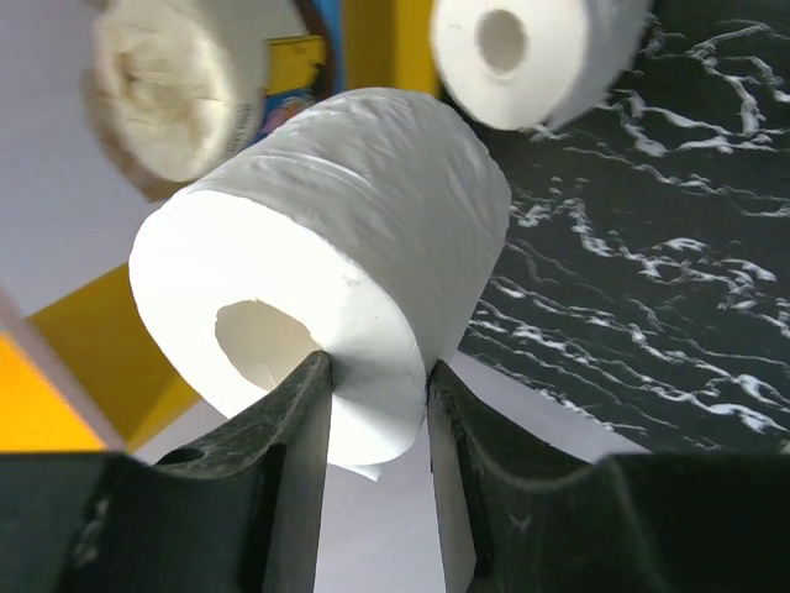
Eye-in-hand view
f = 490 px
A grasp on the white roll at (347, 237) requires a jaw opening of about 0.087m.
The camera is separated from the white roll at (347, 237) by 0.113m.
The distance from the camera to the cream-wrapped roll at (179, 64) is 0.269m.
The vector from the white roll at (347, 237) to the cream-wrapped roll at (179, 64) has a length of 0.223m.
